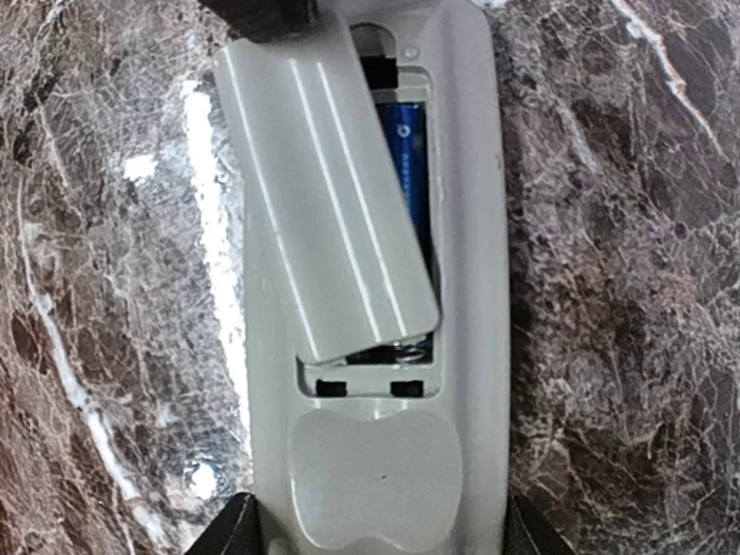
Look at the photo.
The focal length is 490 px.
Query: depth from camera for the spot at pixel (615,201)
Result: approximately 9.7 centimetres
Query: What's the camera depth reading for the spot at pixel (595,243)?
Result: approximately 9.7 centimetres
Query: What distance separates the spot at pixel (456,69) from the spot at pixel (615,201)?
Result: approximately 4.6 centimetres
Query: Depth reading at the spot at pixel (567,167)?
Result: approximately 9.9 centimetres
